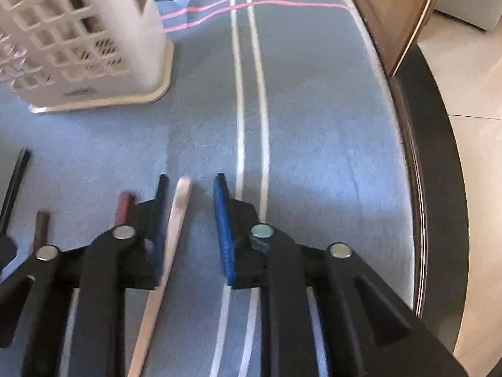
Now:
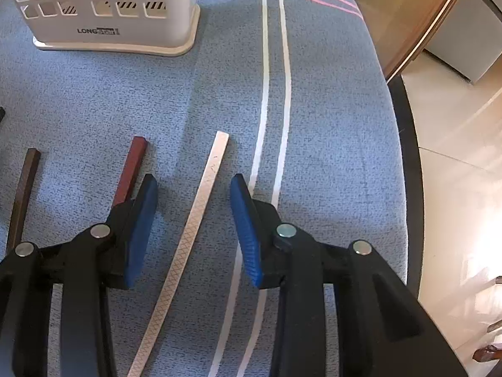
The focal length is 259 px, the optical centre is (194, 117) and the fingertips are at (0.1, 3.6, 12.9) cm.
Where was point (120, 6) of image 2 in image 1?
[88, 69]
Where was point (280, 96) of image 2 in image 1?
[256, 127]
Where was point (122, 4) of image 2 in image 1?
[88, 67]
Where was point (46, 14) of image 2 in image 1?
[30, 86]
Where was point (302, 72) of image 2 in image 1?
[277, 97]
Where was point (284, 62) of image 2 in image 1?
[258, 88]
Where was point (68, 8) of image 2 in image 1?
[46, 77]
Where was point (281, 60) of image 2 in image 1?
[254, 86]
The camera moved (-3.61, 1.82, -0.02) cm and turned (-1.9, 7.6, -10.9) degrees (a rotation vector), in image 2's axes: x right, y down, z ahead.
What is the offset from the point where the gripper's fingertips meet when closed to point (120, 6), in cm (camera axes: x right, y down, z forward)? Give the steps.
Match in image 1: (88, 69)
Lens distortion: large, but it has little effect on this depth
Corrected for the turn = (88, 69) rotated by (1.9, -7.6, 10.9) degrees = (57, 33)
Shift in x = 57 - 120 = -63 px
Pixels from centre = 57 - 194 = -137 px
Depth = (focal length * move right - pixels from centre * move ahead) / shift = (259 * (-3.61) - (-137) * (-0.02)) / (-63) = (-934.99 - 2.74) / (-63) = -937.73 / (-63) = 14.9 cm
Right of the camera: about -4.6 cm
Down from the camera: about -7.0 cm
From the fingertips = (right, down, depth) - fingertips = (-4.6, -7.0, 14.9) - (0.1, 3.6, 12.9) = (-4.7, -10.6, 2.0) cm
Would closing now pinch that exact spot? no
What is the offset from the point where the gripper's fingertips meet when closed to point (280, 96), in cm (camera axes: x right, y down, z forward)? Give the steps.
Match in image 1: (256, 127)
Lens distortion: small
Corrected for the turn = (256, 127) rotated by (1.9, -7.6, 10.9) degrees = (219, 126)
Shift in x = 219 - 280 = -61 px
Pixels from centre = 219 - 194 = 25 px
Depth = (focal length * move right - pixels from centre * move ahead) / shift = (259 * (-3.61) - 25 * (-0.02)) / (-61) = (-934.99 - (-0.5)) / (-61) = -934.49 / (-61) = 15.3 cm
Right of the camera: about 5.3 cm
Down from the camera: about -1.3 cm
From the fingertips = (right, down, depth) - fingertips = (5.3, -1.3, 15.3) - (0.1, 3.6, 12.9) = (5.2, -4.9, 2.4) cm
Would closing now pinch that exact spot? no
